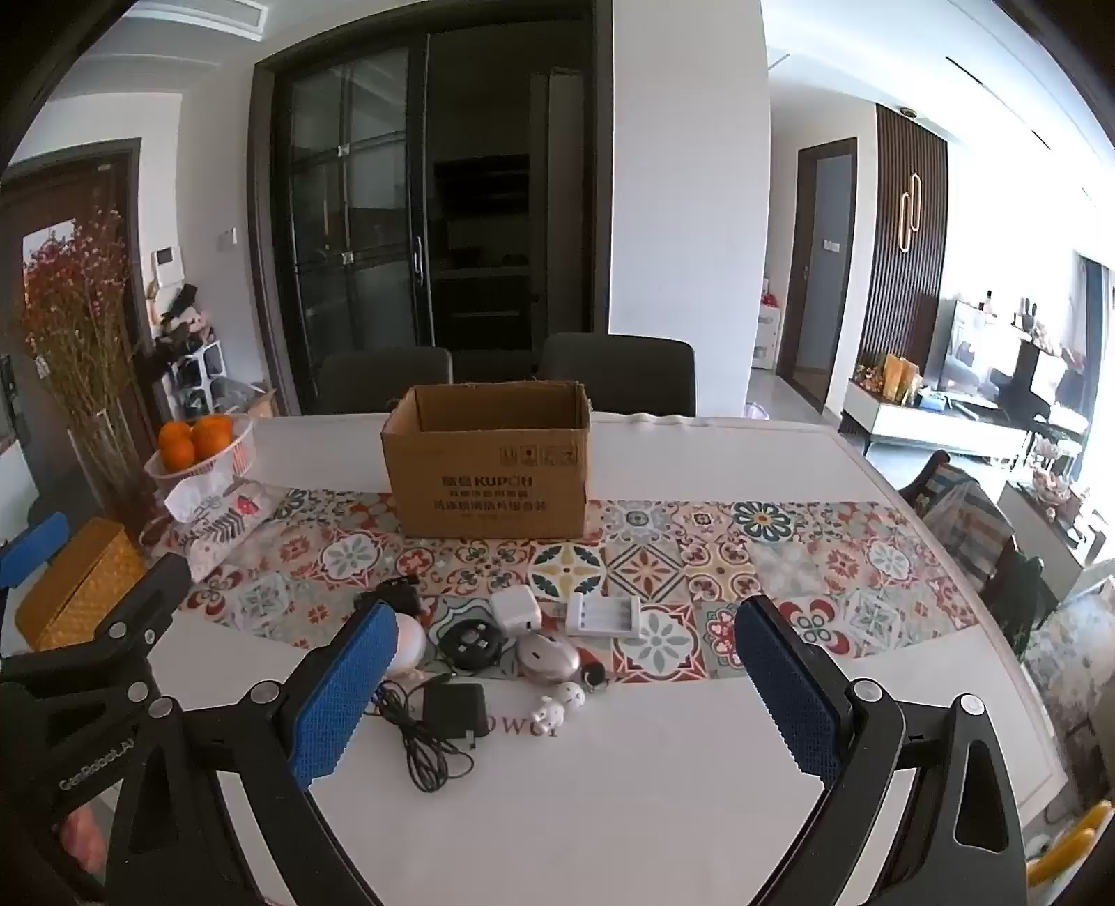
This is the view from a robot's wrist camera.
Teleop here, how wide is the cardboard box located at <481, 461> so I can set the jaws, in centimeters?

I'd put it at 22.5 cm.

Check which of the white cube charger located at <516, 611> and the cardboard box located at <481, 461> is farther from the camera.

Looks like the cardboard box.

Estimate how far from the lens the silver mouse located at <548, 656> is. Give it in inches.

Roughly 13.8 in.

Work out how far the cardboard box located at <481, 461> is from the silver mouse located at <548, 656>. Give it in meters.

Straight line: 0.216 m.

